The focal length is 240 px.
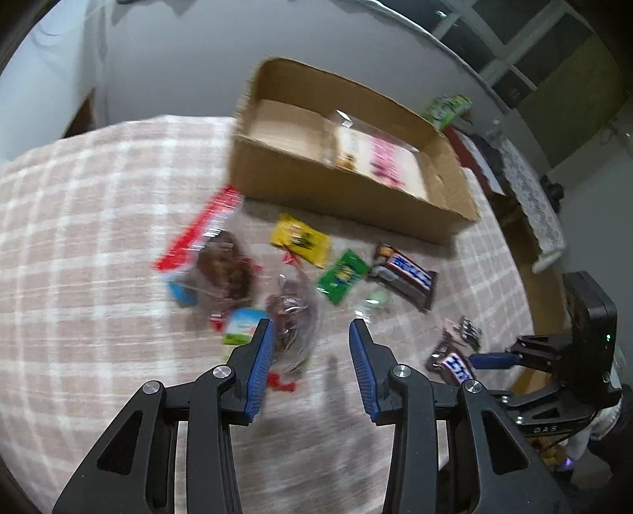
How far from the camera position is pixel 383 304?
205mm

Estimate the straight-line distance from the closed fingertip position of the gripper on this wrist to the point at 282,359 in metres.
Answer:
0.033

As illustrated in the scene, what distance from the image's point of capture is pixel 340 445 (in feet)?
0.465

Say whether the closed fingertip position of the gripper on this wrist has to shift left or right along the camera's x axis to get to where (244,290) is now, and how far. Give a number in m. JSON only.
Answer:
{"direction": "left", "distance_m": 0.038}

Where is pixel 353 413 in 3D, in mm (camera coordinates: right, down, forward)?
(31, 113, 156)

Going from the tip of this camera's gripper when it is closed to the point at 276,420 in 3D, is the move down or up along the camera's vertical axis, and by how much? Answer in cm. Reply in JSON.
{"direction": "down", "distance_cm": 7.0}

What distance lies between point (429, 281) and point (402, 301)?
0.107ft

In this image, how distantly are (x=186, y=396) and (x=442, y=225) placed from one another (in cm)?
24.9

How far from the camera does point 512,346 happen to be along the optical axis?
0.180 meters

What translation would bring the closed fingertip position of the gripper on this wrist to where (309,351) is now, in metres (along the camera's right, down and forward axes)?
(-0.002, 0.023, 0.021)

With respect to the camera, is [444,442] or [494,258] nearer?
[444,442]

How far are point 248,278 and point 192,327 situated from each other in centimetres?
5.3

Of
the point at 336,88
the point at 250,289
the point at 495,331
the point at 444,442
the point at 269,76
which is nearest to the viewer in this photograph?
the point at 250,289

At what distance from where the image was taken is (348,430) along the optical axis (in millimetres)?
149

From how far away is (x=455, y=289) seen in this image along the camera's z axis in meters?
0.253

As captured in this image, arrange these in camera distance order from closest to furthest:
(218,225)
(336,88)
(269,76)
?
(218,225), (269,76), (336,88)

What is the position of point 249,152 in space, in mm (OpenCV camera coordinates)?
(-40, -71, 141)

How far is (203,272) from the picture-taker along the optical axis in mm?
119

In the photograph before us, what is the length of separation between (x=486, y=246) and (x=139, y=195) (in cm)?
46.6

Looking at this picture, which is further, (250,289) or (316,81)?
(316,81)

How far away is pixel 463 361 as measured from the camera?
189mm

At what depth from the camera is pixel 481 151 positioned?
779 mm

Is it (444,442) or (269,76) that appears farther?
(269,76)

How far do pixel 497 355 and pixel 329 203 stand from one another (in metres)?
0.226

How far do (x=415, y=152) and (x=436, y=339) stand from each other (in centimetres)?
21.1

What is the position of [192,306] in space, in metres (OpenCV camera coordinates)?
(-0.079, 0.029, 0.146)

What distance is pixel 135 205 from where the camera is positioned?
0.494 ft
